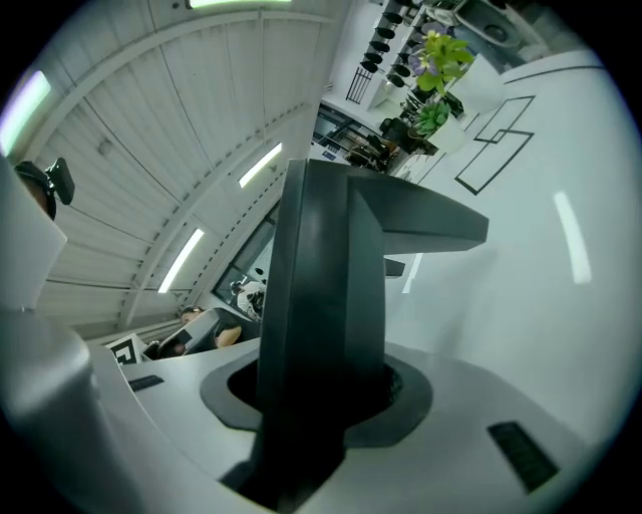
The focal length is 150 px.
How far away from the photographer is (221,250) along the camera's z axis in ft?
11.139

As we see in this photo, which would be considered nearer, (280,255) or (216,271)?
(280,255)

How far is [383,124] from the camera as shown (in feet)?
7.102

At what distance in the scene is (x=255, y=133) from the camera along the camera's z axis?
206.5 cm

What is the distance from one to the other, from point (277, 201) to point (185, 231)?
2.687 m

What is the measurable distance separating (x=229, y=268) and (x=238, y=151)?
2.825 m

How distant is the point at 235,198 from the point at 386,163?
14.845 feet

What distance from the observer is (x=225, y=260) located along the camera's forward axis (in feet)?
11.532

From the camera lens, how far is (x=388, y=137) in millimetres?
2189

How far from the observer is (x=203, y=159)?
1.555 m

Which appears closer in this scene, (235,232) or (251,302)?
(251,302)

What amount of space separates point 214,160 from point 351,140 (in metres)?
4.541

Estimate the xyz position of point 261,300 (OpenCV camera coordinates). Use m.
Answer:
(-0.651, 0.463, 1.654)

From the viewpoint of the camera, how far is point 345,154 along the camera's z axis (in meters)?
4.327

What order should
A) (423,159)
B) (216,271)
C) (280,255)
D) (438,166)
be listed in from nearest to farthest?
(280,255), (438,166), (423,159), (216,271)

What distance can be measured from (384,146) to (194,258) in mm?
5932

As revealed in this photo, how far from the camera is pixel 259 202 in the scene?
12.327ft

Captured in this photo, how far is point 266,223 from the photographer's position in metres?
4.112

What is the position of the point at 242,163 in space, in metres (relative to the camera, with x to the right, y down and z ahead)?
(-1.382, -1.775, 2.325)

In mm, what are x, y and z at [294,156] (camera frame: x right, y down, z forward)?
(-680, -3003, 3844)

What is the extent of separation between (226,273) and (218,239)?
0.997m

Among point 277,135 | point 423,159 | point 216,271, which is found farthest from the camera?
point 216,271
